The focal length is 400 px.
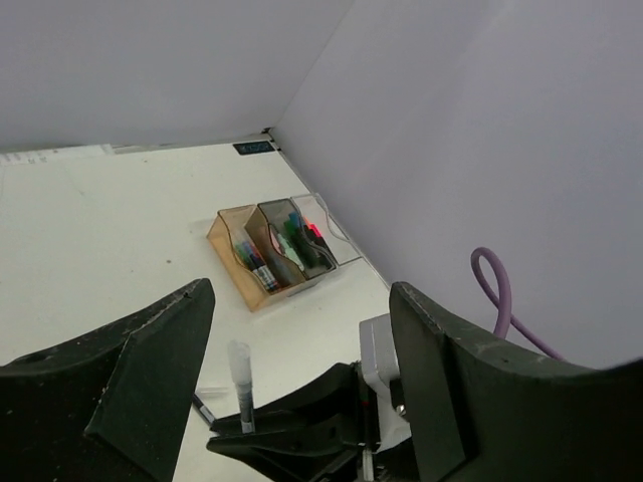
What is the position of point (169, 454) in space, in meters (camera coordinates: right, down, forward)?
(-0.039, 0.057, 0.106)

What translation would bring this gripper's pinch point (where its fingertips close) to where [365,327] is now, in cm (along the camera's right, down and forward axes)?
(3.7, 3.4, 9.3)

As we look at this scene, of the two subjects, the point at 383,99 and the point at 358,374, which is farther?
the point at 383,99

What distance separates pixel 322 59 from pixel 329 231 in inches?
14.59

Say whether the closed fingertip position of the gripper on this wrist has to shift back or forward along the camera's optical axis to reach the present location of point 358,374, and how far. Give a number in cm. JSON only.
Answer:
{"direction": "forward", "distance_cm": 12.2}

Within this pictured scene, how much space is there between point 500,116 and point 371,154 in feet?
0.85

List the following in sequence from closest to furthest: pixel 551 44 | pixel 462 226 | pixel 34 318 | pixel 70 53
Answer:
pixel 34 318 → pixel 70 53 → pixel 551 44 → pixel 462 226

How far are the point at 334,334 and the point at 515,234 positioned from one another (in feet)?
1.23

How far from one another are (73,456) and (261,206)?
61.9cm

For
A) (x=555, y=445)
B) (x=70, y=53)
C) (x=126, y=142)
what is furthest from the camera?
(x=126, y=142)

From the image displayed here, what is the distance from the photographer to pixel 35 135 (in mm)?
572

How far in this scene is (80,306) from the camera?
1.596 ft

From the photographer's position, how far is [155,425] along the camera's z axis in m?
0.10

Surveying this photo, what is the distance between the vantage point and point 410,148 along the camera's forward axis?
2.561ft

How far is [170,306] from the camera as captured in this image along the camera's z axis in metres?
0.11

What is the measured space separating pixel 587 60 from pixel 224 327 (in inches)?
26.20

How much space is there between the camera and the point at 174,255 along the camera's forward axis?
0.60 metres

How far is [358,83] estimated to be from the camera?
2.659ft

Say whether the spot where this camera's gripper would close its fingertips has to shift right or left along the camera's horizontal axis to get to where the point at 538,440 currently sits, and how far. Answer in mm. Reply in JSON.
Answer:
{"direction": "right", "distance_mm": 37}

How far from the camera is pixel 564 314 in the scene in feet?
2.28

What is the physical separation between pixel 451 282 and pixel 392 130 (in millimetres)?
333

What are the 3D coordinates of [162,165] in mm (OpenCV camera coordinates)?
(-270, -141, 698)

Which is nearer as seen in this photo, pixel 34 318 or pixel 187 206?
pixel 34 318

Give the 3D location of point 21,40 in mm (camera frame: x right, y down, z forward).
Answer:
(-344, -240, 460)

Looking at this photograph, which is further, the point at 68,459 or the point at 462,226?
the point at 462,226

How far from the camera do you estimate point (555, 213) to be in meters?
0.66

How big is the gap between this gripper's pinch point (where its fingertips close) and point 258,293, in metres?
0.45
